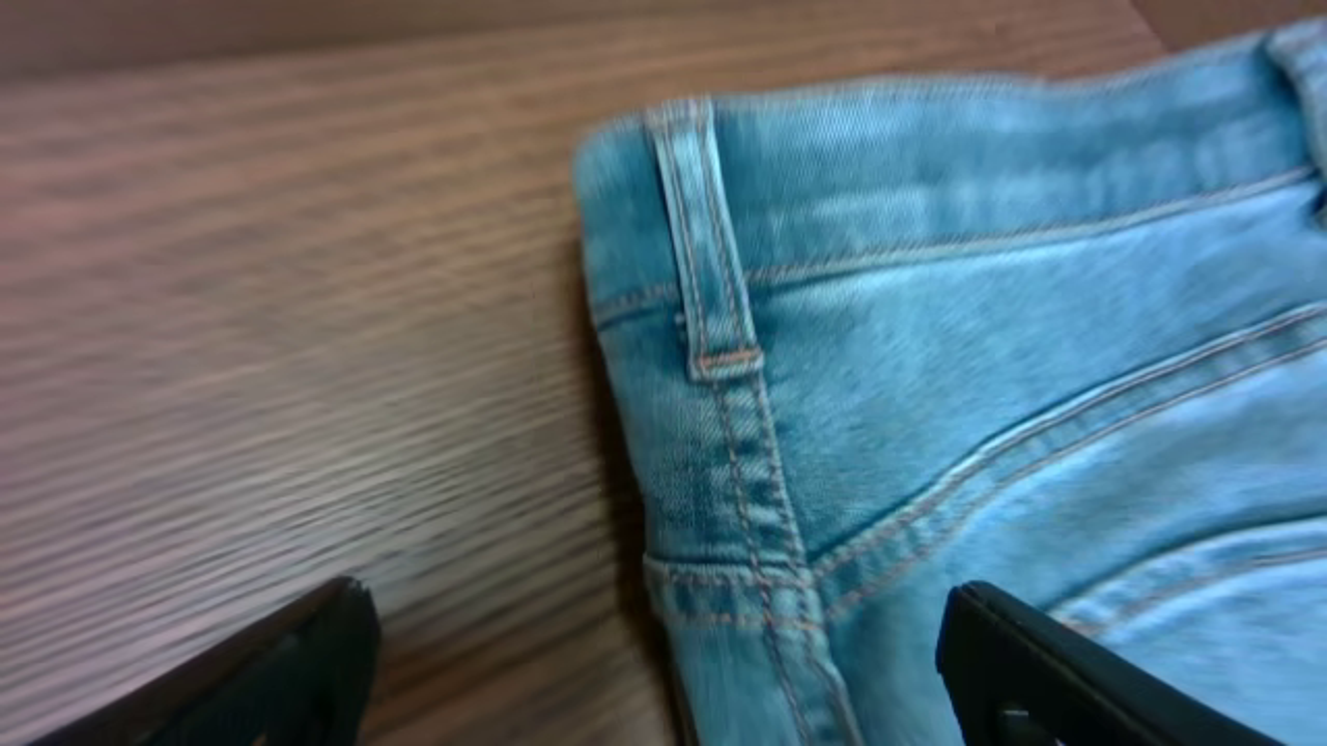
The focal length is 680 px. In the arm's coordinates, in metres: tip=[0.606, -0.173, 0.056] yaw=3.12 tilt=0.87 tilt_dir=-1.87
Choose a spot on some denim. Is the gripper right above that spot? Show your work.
Denim: at (855, 311)
Where the gripper would land: (579, 627)
Gap right in the image ≈ 0.039 m
Gap up in the image ≈ 0.055 m
Image right, in the arm's axes = (cos(yaw), sin(yaw)) = (cos(3.12), sin(3.12)) = (-1.000, 0.022)
Image up, in the arm's axes = (-sin(yaw), cos(yaw)) = (-0.022, -1.000)
Move = gap right × image right + gap up × image up = 0.039 × (-1.000, 0.022) + 0.055 × (-0.022, -1.000) = (-0.040, -0.054) m
Goal = tip + move = (0.606, -0.173) + (-0.040, -0.054) = (0.566, -0.227) m
Length of the move = √((-0.040)² + (-0.054)²) = 0.067 m
Lined up (within 0.02 m)? 0.067 ≥ 0.02, so no
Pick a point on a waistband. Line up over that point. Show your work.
Waistband: at (896, 168)
Where the gripper would land: (579, 627)
Gap right in the image ≈ 0.043 m
Gap up in the image ≈ 0.081 m
Image right, in the arm's axes = (cos(yaw), sin(yaw)) = (cos(3.12), sin(3.12)) = (-1.000, 0.022)
Image up, in the arm's axes = (-sin(yaw), cos(yaw)) = (-0.022, -1.000)
Move = gap right × image right + gap up × image up = 0.043 × (-1.000, 0.022) + 0.081 × (-0.022, -1.000) = (-0.045, -0.080) m
Goal = tip + move = (0.606, -0.173) + (-0.045, -0.080) = (0.561, -0.253) m
Length of the move = √((-0.045)² + (-0.080)²) = 0.092 m
Already lined up (within 0.02 m)? 0.092 ≥ 0.02, so no
